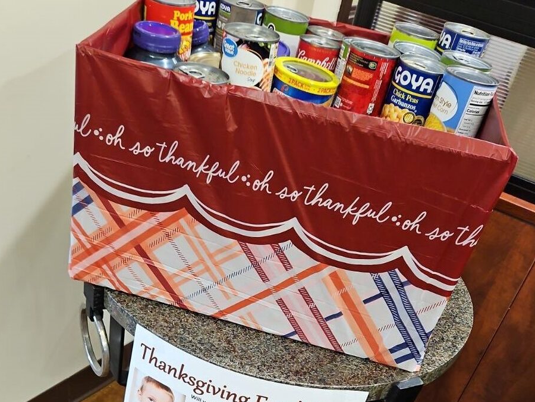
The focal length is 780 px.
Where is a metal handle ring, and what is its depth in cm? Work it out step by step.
Location: (90, 348)
Endpoints: (84, 305), (103, 376)
Span in pixels = √((103 - 84)² + (376 - 305)²) = 73 px
True span ≈ 9.9 cm
Distance from the camera = focal length · true span / span in pixels = 780 · 9.9 / 73 = 105.8 cm
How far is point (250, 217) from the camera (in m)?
0.907
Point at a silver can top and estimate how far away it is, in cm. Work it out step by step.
Location: (252, 32)
Endpoints: (224, 27), (279, 38)
Span in pixels = √((279 - 224)² + (38 - 27)²) = 56 px
True span ≈ 6.9 cm
Distance from the camera = focal length · true span / span in pixels = 780 · 6.9 / 56 = 96.1 cm
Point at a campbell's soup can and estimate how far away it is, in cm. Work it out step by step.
Location: (366, 77)
Endpoints: (353, 111), (379, 43)
Span in pixels = √((379 - 353)² + (111 - 43)²) = 73 px
True span ≈ 9.2 cm
Distance from the camera = focal length · true span / span in pixels = 780 · 9.2 / 73 = 98.3 cm
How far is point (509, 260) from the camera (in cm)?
137.9
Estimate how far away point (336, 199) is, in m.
0.881
